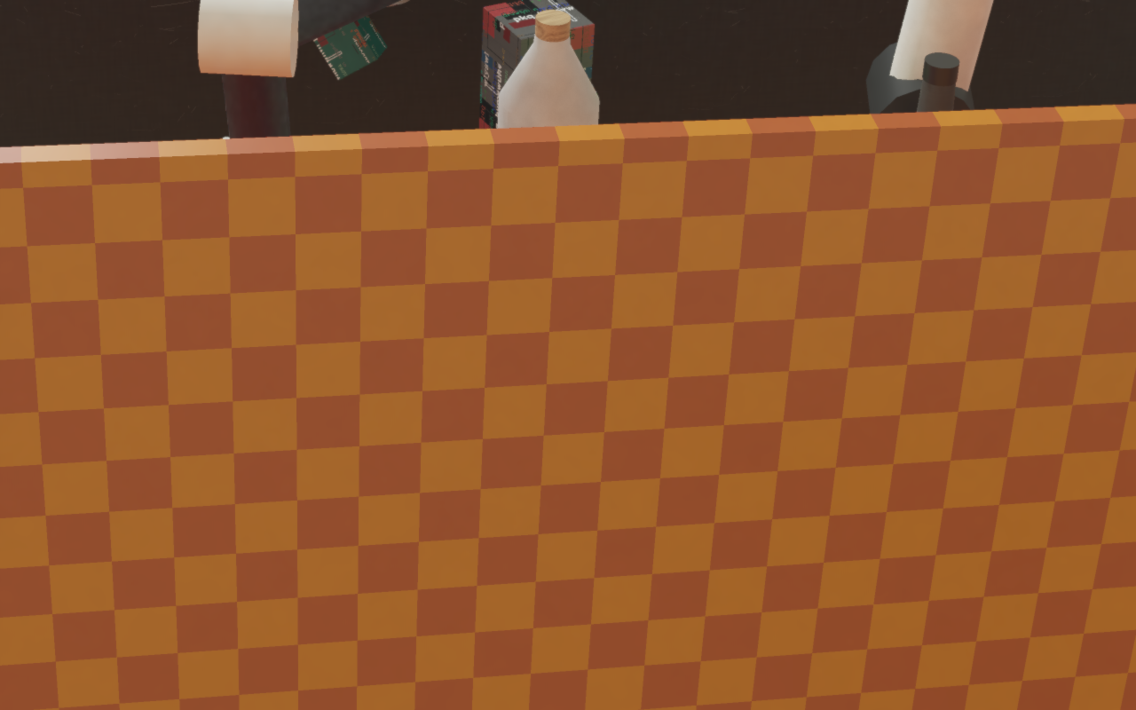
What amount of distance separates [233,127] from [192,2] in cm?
60.2

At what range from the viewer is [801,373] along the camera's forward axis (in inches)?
73.77

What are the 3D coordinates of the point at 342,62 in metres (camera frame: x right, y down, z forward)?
(-0.227, -0.294, 2.737)

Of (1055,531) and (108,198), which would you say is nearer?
(108,198)

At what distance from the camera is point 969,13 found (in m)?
2.39

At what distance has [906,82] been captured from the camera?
243.6 centimetres

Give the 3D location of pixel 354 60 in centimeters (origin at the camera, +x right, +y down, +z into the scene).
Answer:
(-21.4, -29.5, 273.4)

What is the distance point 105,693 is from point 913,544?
0.59 metres

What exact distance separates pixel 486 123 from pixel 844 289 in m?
0.82

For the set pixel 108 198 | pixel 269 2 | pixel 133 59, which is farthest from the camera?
pixel 133 59

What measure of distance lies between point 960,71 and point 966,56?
15mm

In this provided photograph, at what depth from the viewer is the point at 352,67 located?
2.74 m

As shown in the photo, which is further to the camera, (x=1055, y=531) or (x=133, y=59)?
(x=133, y=59)

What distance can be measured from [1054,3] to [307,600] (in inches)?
54.34

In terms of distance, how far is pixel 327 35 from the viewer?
2728 mm

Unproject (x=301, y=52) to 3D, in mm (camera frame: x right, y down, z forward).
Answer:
(-277, -314, 2833)

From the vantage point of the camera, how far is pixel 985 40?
9.730ft

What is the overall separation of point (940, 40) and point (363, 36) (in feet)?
2.04

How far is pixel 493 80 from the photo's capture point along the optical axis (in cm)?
256.6

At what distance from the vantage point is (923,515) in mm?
1962

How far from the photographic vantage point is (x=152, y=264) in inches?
68.48

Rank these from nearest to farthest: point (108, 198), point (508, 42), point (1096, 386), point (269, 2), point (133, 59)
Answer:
point (108, 198) → point (1096, 386) → point (269, 2) → point (508, 42) → point (133, 59)
